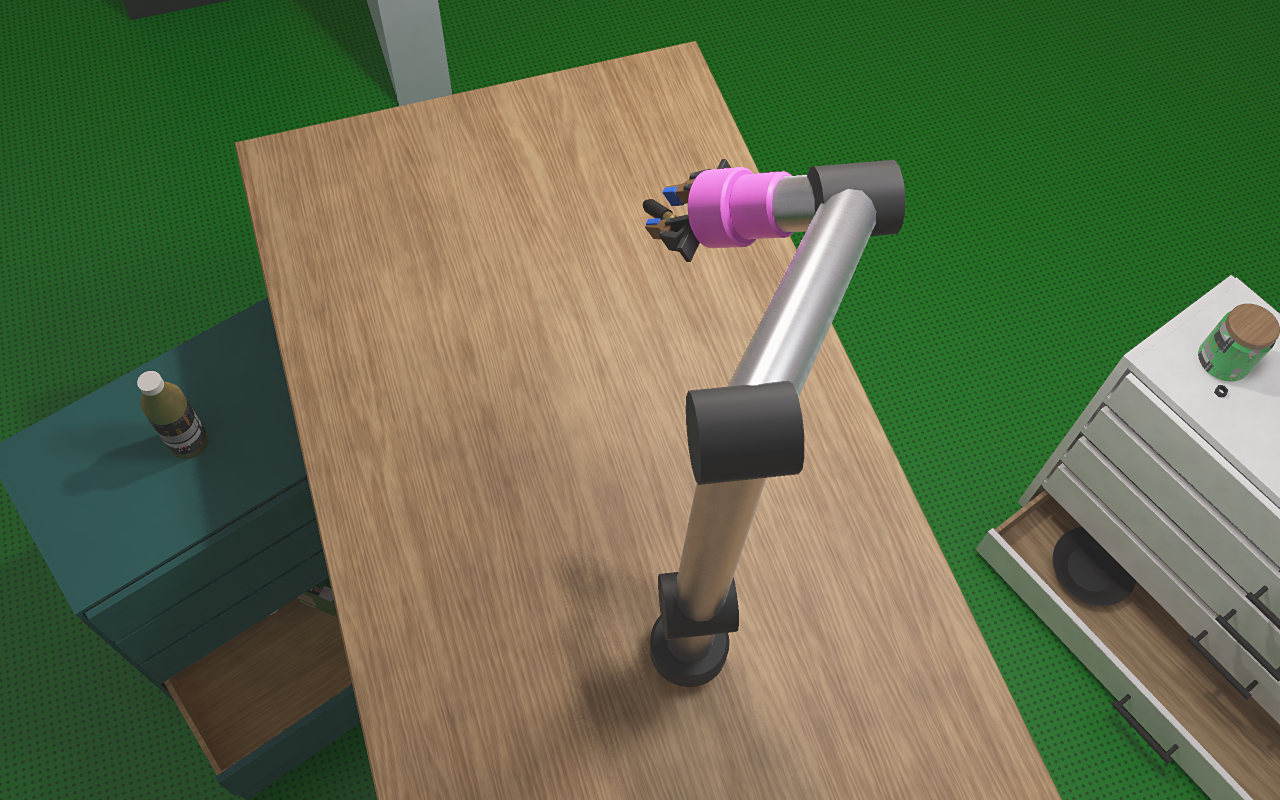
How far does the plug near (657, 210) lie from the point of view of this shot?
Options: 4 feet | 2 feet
4 feet
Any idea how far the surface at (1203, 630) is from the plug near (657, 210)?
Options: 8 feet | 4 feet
4 feet
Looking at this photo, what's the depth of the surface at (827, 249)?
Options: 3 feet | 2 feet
3 feet
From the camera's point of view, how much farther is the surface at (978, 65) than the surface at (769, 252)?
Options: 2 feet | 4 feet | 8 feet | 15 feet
4 feet
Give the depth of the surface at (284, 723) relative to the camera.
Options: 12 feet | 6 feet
6 feet
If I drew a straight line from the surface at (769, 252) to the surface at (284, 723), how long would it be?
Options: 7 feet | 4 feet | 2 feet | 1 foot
4 feet
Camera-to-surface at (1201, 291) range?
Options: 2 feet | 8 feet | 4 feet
8 feet
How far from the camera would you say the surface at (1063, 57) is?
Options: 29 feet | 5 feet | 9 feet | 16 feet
9 feet
